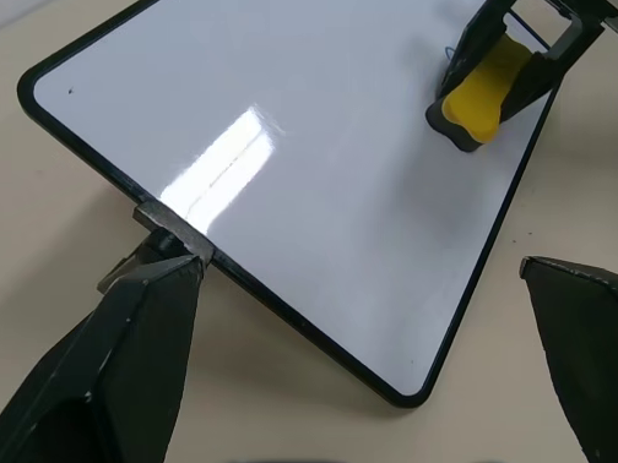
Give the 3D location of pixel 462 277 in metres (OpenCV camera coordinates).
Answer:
(0.073, 0.022, 0.226)

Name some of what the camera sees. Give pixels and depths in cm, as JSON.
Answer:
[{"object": "eraser", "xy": [481, 96], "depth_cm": 24.5}]

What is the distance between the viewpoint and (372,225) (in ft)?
0.71

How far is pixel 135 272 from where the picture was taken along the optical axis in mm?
84

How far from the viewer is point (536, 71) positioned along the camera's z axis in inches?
9.29

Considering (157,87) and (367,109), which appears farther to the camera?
(367,109)

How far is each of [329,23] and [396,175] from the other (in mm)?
90

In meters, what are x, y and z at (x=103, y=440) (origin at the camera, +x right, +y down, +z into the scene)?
(-0.026, 0.026, 0.061)

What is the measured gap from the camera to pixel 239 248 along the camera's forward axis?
18.6 centimetres

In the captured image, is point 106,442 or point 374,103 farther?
point 374,103

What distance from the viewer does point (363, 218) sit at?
0.708ft

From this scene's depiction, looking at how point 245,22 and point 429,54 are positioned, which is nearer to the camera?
point 245,22

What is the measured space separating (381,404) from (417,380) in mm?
19

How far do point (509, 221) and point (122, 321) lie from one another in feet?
0.76

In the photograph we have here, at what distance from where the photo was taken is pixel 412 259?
0.22 metres

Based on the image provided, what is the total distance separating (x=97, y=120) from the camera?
0.591ft

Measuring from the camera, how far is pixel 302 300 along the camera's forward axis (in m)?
0.19

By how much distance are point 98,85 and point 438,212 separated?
15.9 cm
